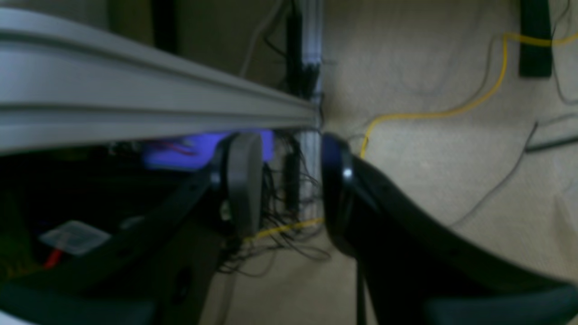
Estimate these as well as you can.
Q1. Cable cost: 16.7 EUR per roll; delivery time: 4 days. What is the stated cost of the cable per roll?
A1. 16.7 EUR per roll

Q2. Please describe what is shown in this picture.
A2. The picture shows a blurred view past two dark gripper fingers towards a pale surface with yellow and dark cables, pale metal-like rails, and a cluttered dark area on the left containing a purple object.

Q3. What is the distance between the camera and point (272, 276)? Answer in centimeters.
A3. 102.1

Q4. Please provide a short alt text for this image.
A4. Dark gripper fingers above a pale surface with scattered cables and rails.

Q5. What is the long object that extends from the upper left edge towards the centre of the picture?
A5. It is a pale grey rail or beam, apparently made of metal.

